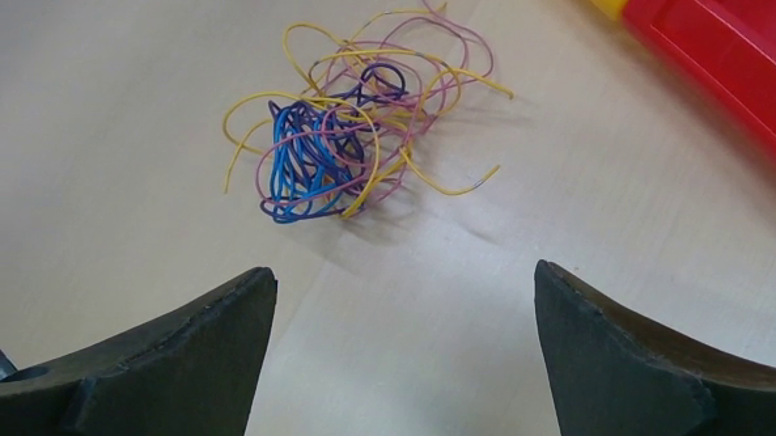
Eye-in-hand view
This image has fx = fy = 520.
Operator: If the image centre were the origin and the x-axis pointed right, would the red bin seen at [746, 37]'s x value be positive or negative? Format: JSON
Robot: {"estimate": "positive"}
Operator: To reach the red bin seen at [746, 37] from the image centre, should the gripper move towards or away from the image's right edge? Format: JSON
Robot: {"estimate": "towards"}
